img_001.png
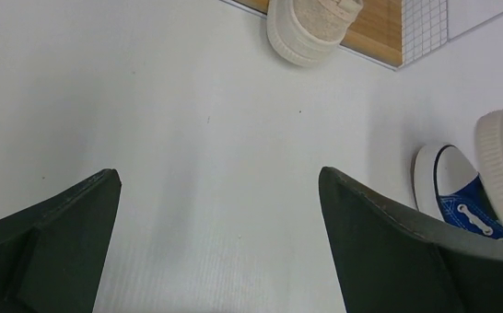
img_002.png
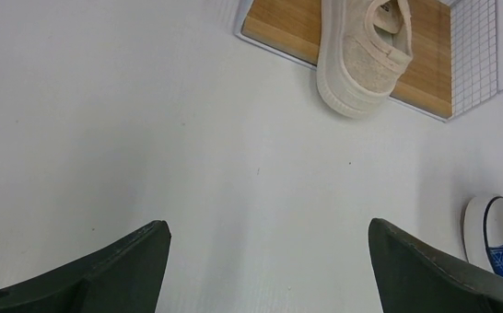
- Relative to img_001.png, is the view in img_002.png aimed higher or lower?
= higher
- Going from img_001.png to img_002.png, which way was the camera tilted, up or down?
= up
